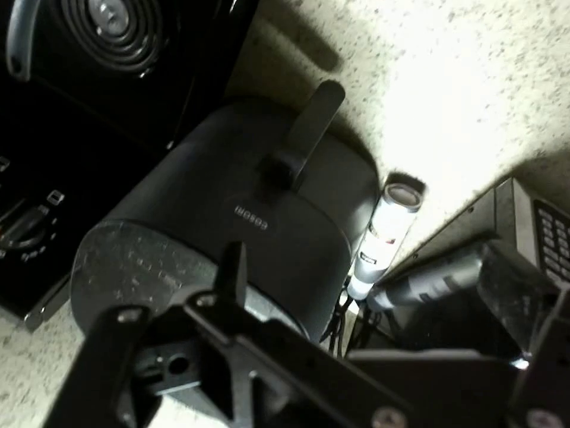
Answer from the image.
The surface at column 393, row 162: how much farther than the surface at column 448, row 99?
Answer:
Around 53 millimeters, I think.
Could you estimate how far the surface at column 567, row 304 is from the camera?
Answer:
It's about 114 millimeters away.
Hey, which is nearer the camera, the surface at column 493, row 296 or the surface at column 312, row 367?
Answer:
The surface at column 312, row 367 is the nearer one.
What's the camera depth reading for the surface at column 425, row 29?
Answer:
That's 296 millimeters.
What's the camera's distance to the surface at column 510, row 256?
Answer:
140 millimeters from the camera.
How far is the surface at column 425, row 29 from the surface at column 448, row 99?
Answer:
Close to 54 millimeters.
